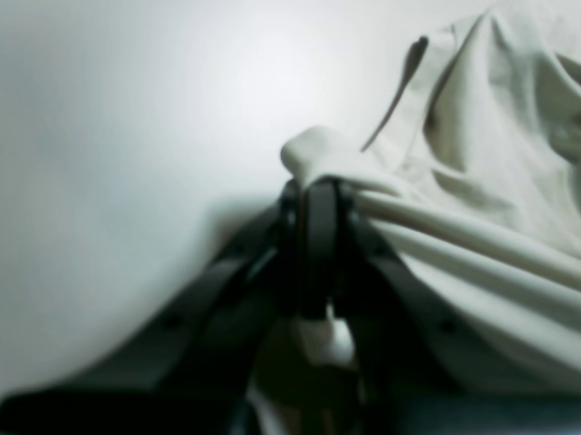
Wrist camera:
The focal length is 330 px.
Prompt: Depth to pixel (x=266, y=104), please.
A: 64 cm B: 32 cm C: 16 cm
Response: C

Prompt: So which is further, pixel (x=303, y=91) or the table at (x=67, y=121)?
A: the table at (x=67, y=121) B: pixel (x=303, y=91)
Response: B

Prompt: Which is at less depth: pixel (x=391, y=63) or pixel (x=160, y=335)?
A: pixel (x=160, y=335) B: pixel (x=391, y=63)
Response: A

Prompt: please estimate depth for pixel (x=405, y=18)
A: 34 cm B: 19 cm C: 11 cm D: 6 cm
Response: B

Prompt: What distance is pixel (x=209, y=257) from the camera at?
A: 15 cm B: 7 cm
Response: A

Prompt: Where along the depth axis is pixel (x=287, y=133), counting from the camera?
A: 17 cm B: 35 cm
Response: A

